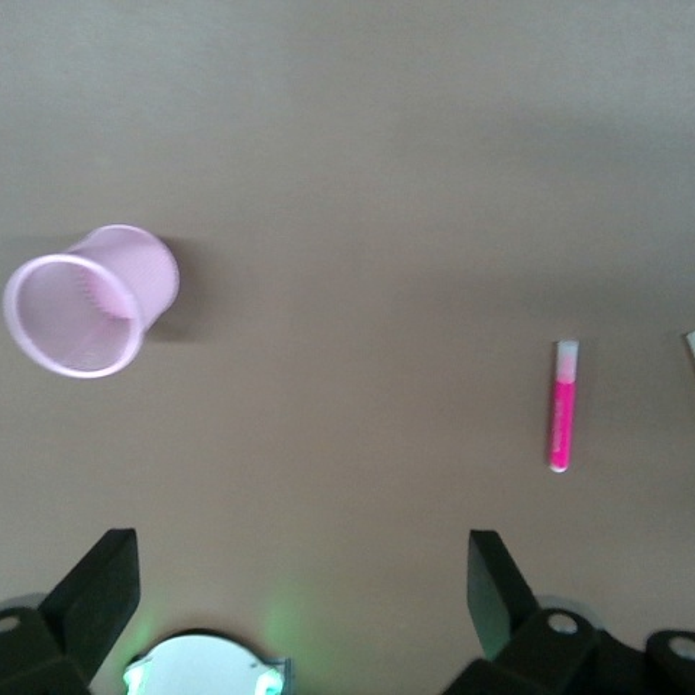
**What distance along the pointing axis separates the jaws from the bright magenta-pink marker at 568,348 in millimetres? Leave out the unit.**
306

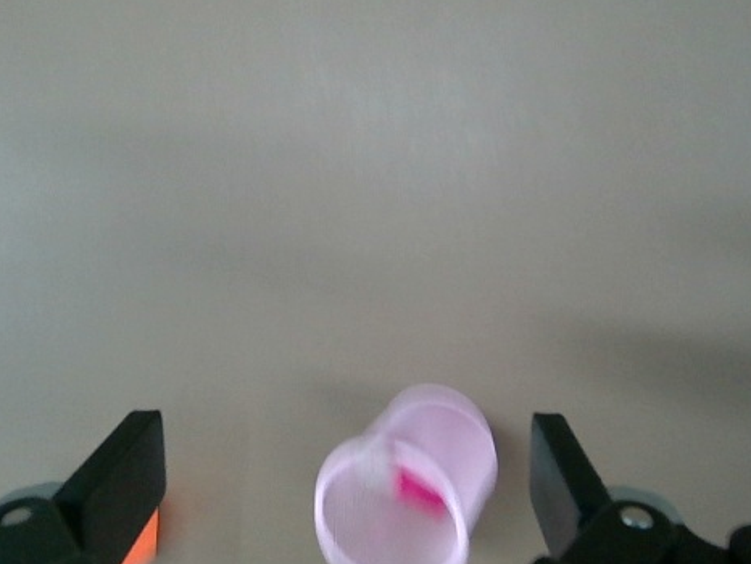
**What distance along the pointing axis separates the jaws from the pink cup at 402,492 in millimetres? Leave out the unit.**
235

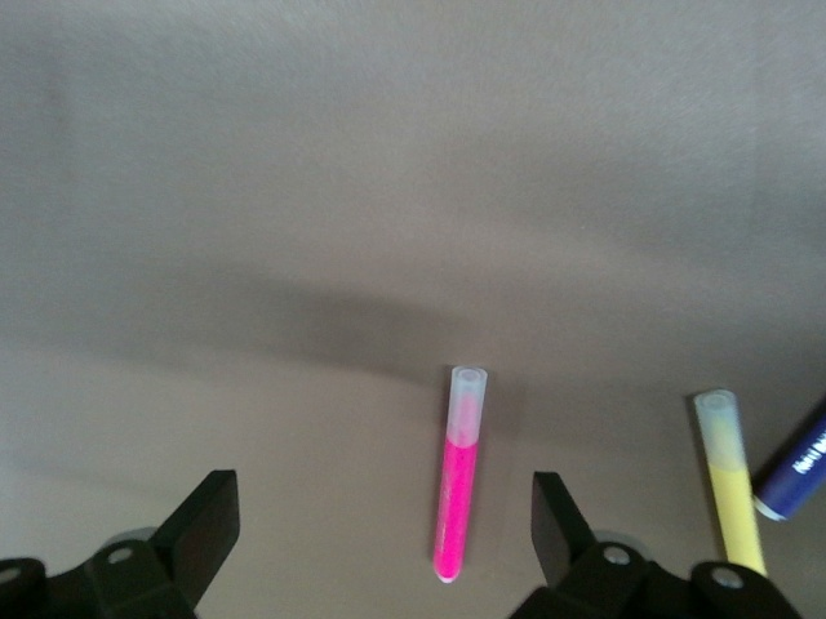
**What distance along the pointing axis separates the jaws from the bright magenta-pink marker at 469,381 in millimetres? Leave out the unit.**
52

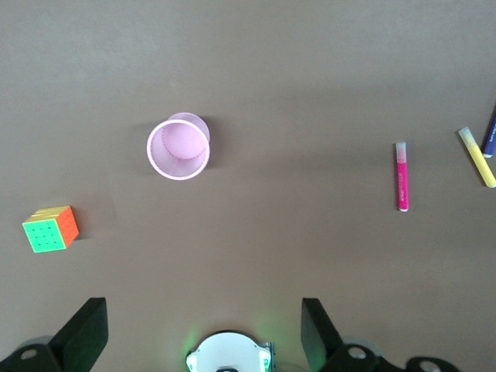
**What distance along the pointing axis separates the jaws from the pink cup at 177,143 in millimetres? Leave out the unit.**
400

